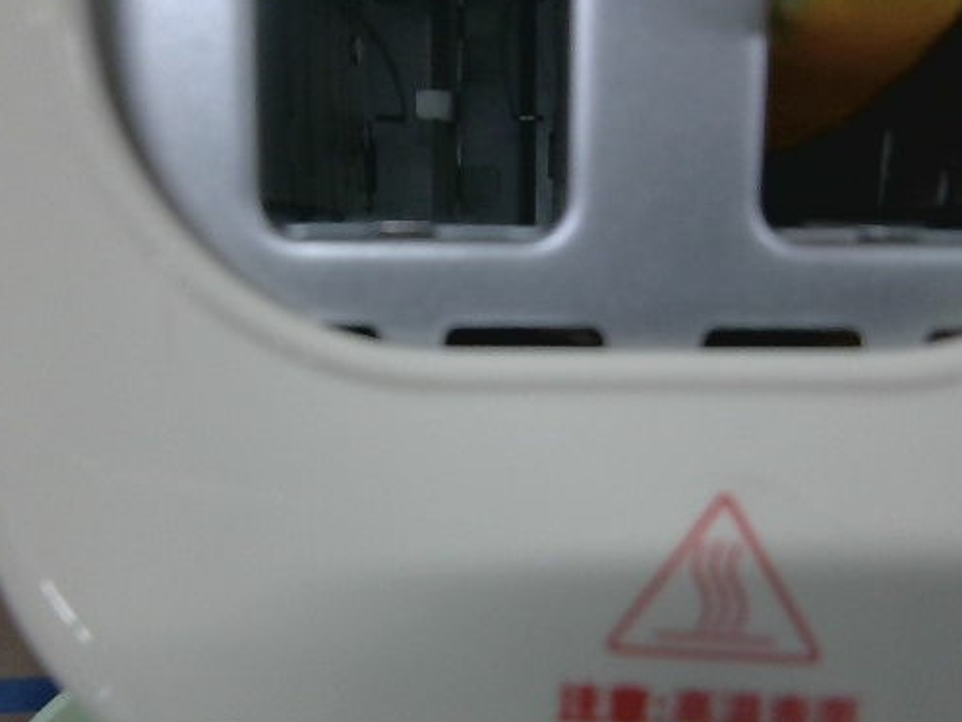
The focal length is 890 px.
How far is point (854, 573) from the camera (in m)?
0.076
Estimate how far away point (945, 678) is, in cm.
7.8
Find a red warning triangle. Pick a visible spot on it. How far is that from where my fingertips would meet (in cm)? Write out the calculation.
Where the fingertips would meet: pixel (575, 706), depth ≈ 16.0 cm
Red warning triangle: pixel (717, 602), depth ≈ 7.6 cm
Ahead = object depth - fingertip depth = 7.6 - 16.0 = -8.4 cm
Right of the fingertips ≈ 0.6 cm
Down from the fingertips ≈ -4.0 cm
Straight-line distance = sqrt(ahead^2 + right^2 + down^2) = sqrt((-8.4)^2 + 0.6^2 + (-4.0)^2) = 9.3 cm
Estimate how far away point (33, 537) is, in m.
0.076
